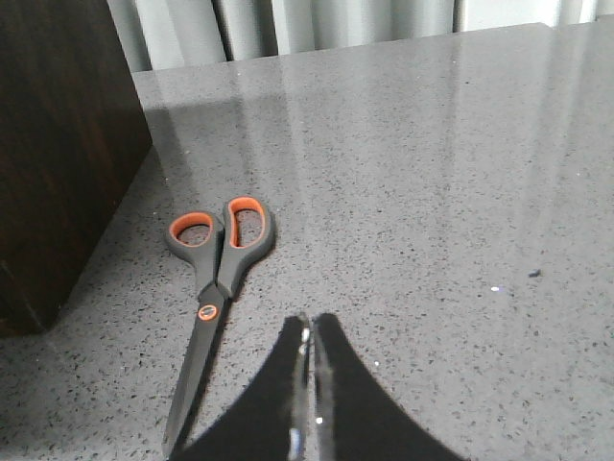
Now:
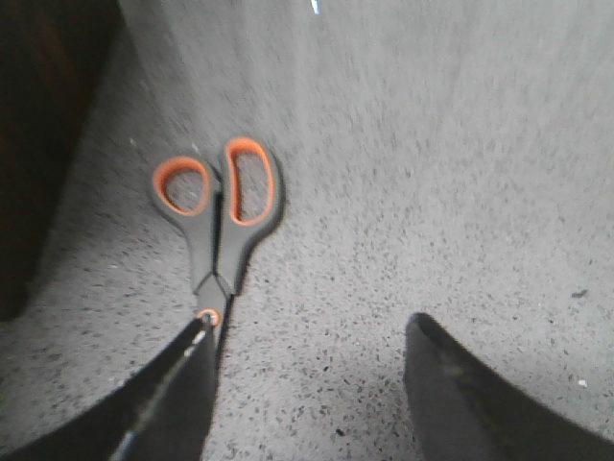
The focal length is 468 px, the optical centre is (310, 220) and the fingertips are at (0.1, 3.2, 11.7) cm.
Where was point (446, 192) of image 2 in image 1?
[412, 219]
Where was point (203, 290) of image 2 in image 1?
[204, 295]
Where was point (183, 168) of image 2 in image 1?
[193, 222]
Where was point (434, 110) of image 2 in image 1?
[398, 171]
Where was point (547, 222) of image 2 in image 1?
[500, 230]
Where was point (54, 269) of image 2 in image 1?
[82, 297]
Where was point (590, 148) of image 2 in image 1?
[532, 180]
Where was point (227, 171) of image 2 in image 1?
[229, 217]
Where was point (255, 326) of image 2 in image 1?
[250, 320]
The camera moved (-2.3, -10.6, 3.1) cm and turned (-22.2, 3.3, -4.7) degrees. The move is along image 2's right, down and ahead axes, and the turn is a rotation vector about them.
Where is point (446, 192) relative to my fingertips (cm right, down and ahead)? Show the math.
Match in image 1: (412, 219)
Lens distortion: small
Corrected for the turn = (412, 219) rotated by (22.2, -3.3, 4.7) degrees = (398, 37)
Parallax in y = 37 - 192 = -155 px
Pixels from centre = 37 - 220 = -183 px
Depth = (focal length × move down - pixels from centre × move ahead) / parallax = (468 × (-10.6) - (-183) × 3.1) / (-155) = (-4960.8 - (-567.3)) / (-155) = -4393.5 / (-155) = 28.3 cm
Right of the camera = (x - centre x) × depth / focal length = (446 - 310) × 28.3 / 468 = 8.2 cm
Down from the camera = (y - centre y) × depth / focal length = (192 - 220) × 28.3 / 468 = -1.7 cm
From the fingertips = (right, down, depth) - fingertips = (8.2, -1.7, 28.3) - (0.1, 3.2, 11.7) = (8.1, -4.9, 16.6) cm
Between the fingers? no
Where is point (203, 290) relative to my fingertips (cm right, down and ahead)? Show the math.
Match in image 1: (204, 295)
Lens distortion: small
Corrected for the turn = (204, 295) rotated by (22.2, -3.3, 4.7) degrees = (174, 100)
Parallax in y = 100 - 290 = -190 px
Pixels from centre = 100 - 220 = -120 px
Depth = (focal length × move down - pixels from centre × move ahead) / parallax = (468 × (-10.6) - (-120) × 3.1) / (-190) = (-4960.8 - (-372)) / (-190) = -4588.8 / (-190) = 24.2 cm
Right of the camera = (x - centre x) × depth / focal length = (203 - 310) × 24.2 / 468 = -5.5 cm
Down from the camera = (y - centre y) × depth / focal length = (290 - 220) × 24.2 / 468 = 3.6 cm
From the fingertips = (right, down, depth) - fingertips = (-5.5, 3.6, 24.2) - (0.1, 3.2, 11.7) = (-5.6, 0.4, 12.5) cm
Between the fingers? no
